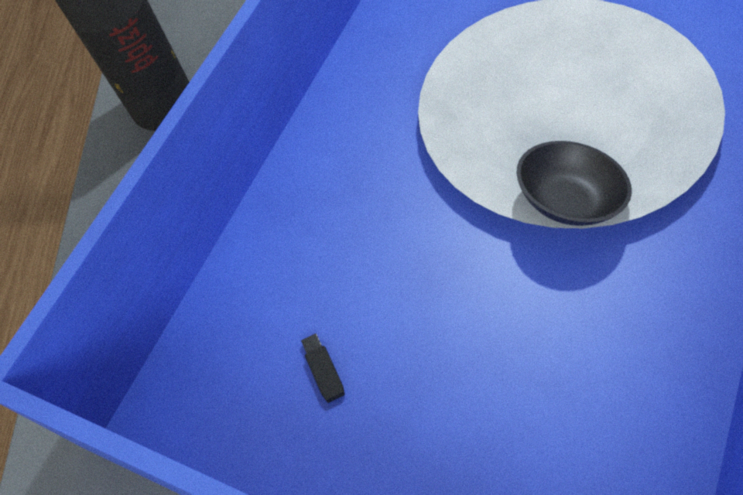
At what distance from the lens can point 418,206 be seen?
0.555m

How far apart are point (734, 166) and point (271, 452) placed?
0.390 meters

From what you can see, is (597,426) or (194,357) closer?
(597,426)

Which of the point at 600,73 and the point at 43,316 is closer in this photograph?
the point at 43,316

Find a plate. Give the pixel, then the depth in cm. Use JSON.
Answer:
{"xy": [571, 94], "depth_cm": 58.3}

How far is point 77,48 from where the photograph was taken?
1795 millimetres

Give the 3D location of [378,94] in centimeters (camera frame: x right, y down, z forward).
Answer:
(0.6, -13.0, 61.7)

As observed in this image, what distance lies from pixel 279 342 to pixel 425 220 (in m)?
0.142

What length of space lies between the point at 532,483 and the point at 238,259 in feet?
0.871

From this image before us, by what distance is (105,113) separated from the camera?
65.5cm

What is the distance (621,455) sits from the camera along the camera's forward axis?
0.444m

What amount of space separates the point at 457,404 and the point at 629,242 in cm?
17.1

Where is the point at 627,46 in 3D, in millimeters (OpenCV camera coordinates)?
(210, -165, 592)

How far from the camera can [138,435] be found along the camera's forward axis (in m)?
0.495

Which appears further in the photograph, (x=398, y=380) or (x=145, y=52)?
(x=145, y=52)

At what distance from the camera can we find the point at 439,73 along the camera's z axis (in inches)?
23.55

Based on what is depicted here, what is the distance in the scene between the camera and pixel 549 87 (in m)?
0.589

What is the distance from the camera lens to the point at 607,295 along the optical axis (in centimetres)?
49.7
